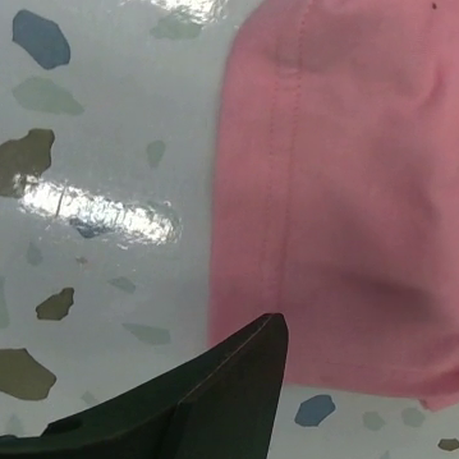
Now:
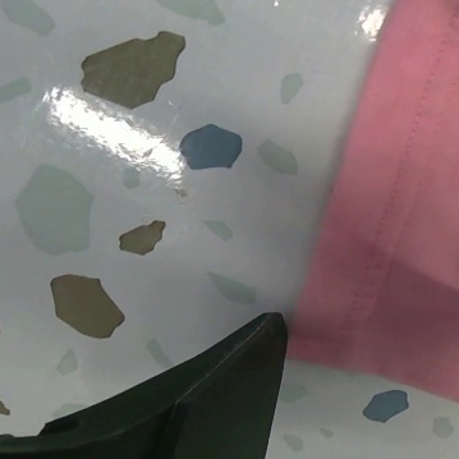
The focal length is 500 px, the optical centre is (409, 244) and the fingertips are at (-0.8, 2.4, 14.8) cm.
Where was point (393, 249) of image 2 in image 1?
[279, 271]
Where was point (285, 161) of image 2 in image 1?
[166, 216]
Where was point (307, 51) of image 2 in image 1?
[162, 120]
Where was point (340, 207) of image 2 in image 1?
[223, 245]
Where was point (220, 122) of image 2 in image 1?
[102, 194]
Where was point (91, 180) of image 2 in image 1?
out of view
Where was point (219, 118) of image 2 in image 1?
[100, 191]
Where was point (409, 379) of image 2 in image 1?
[331, 382]
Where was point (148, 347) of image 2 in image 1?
[83, 398]
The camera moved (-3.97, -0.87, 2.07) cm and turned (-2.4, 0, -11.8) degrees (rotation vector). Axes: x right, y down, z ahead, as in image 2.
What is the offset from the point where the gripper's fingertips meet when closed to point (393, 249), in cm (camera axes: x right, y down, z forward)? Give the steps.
In image 1: (279, 271)
Lens distortion: small
Without the rotation = (279, 271) rotated by (2.4, 0, 11.8) degrees = (278, 223)
Disparity in x = 278 - 393 = -115 px
Pixels from centre = 278 - 409 = -131 px
Depth = (focal length · move right - pixels from centre · move ahead) / disparity = (500 · (-3.97) - (-131) · 2.07) / (-115) = (-1985 - (-271.17)) / (-115) = -1713.83 / (-115) = 14.9 cm
Right of the camera = (x - centre x) · depth / focal length = (393 - 409) · 14.9 / 500 = -0.5 cm
Down from the camera = (y - centre y) · depth / focal length = (249 - 244) · 14.9 / 500 = 0.1 cm
From the fingertips = (right, down, depth) - fingertips = (-0.5, 0.1, 14.9) - (-0.8, 2.4, 14.8) = (0.3, -2.3, 0.1) cm
Between the fingers? no
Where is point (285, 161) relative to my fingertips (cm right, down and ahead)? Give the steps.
In image 1: (166, 216)
Lens distortion: small
Without the rotation = (166, 216) rotated by (2.4, 0, 11.8) degrees = (178, 146)
Disparity in x = 178 - 285 = -107 px
Pixels from centre = 178 - 409 = -231 px
Depth = (focal length · move right - pixels from centre · move ahead) / disparity = (500 · (-3.97) - (-231) · 2.07) / (-107) = (-1985 - (-478.17)) / (-107) = -1506.83 / (-107) = 14.1 cm
Right of the camera = (x - centre x) · depth / focal length = (285 - 409) · 14.1 / 500 = -3.5 cm
Down from the camera = (y - centre y) · depth / focal length = (161 - 244) · 14.1 / 500 = -2.3 cm
From the fingertips = (right, down, depth) - fingertips = (-3.5, -2.3, 14.1) - (-0.8, 2.4, 14.8) = (-2.7, -4.7, -0.7) cm
Between the fingers? no
